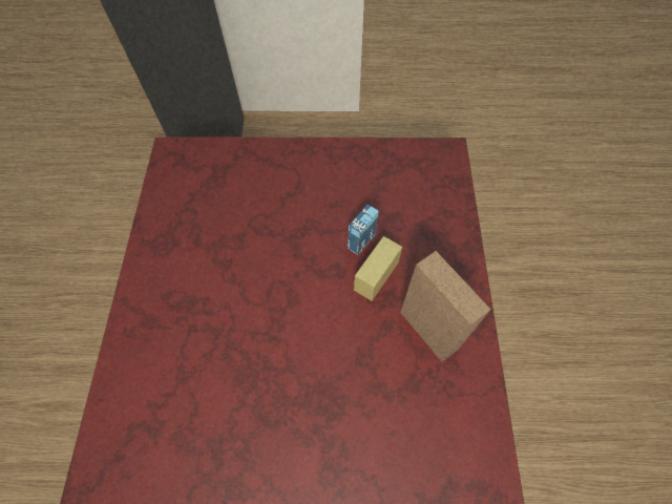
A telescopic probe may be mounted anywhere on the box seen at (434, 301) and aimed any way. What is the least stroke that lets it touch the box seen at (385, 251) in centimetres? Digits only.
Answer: 7
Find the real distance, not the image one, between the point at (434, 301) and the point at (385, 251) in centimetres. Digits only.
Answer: 22
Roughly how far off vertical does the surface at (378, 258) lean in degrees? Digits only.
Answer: 90
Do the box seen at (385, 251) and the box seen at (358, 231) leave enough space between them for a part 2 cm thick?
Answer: Yes.
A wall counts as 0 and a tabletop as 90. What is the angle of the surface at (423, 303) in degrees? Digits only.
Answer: 0
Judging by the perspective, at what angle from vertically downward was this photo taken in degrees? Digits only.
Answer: 28
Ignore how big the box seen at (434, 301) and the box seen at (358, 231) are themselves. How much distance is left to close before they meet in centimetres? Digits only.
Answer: 18
